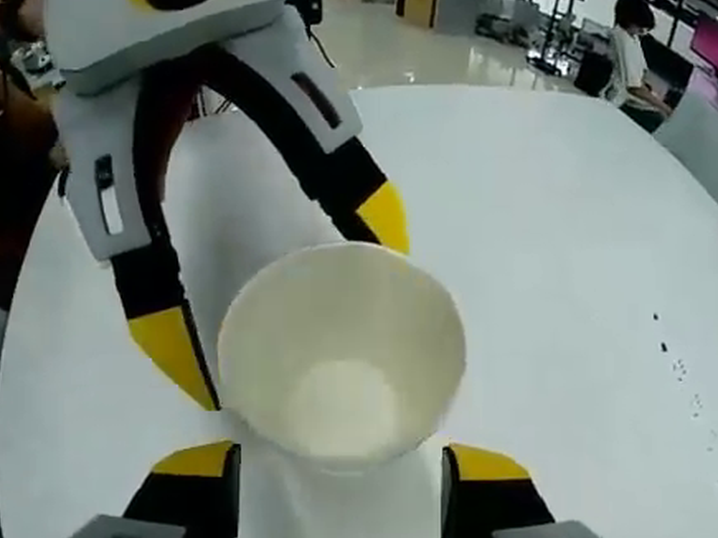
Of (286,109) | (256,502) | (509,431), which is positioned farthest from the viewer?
(509,431)

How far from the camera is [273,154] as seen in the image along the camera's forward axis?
0.359 m

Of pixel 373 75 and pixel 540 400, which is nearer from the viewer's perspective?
pixel 540 400

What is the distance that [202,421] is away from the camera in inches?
7.22

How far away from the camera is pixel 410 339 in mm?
119

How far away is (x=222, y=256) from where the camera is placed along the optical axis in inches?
10.46

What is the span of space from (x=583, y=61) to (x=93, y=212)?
13.278ft

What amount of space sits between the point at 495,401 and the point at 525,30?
540.2cm

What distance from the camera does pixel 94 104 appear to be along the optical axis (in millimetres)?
78

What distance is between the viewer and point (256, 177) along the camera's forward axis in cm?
33.2

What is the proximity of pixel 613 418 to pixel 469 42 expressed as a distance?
15.482 ft

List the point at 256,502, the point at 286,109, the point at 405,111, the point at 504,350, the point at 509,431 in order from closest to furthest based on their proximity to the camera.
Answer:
the point at 286,109 < the point at 256,502 < the point at 509,431 < the point at 504,350 < the point at 405,111

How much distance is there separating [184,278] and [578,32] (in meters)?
4.995

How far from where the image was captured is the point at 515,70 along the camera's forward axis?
2.984m

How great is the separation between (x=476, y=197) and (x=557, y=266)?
0.106 metres

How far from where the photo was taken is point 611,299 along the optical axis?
10.27 inches

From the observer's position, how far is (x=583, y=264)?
0.285 meters

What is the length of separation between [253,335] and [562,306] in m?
0.253

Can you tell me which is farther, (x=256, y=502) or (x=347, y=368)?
(x=256, y=502)

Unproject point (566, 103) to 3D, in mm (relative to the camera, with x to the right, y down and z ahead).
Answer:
(441, -349, 570)

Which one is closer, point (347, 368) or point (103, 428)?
point (347, 368)

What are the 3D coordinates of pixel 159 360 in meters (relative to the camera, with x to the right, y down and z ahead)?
(-0.073, 0.034, 0.109)

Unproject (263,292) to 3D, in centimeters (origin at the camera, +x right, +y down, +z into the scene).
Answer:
(-3.0, 0.7, 10.5)
